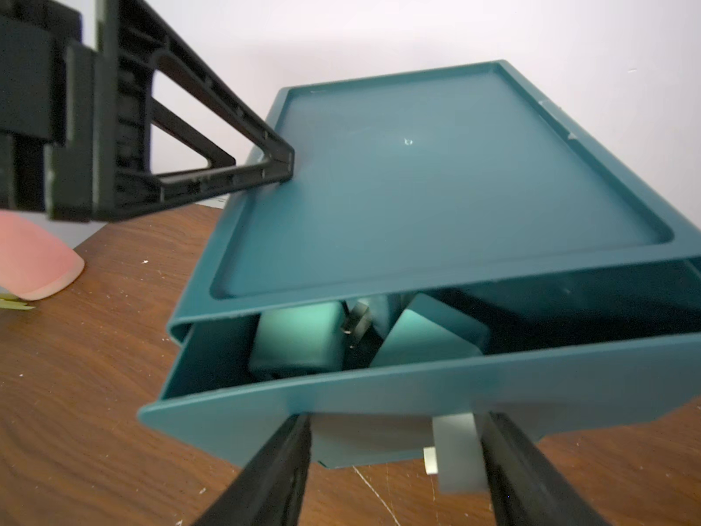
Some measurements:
Between the white tab handle at [455, 450] and the surface at [145, 431], what's the distance?
13.9 inches
how far apart the surface at [98, 142] and the surface at [616, 168]
7.6 inches
Give the depth of the surface at [125, 421] relative to the camera.
13.3 inches
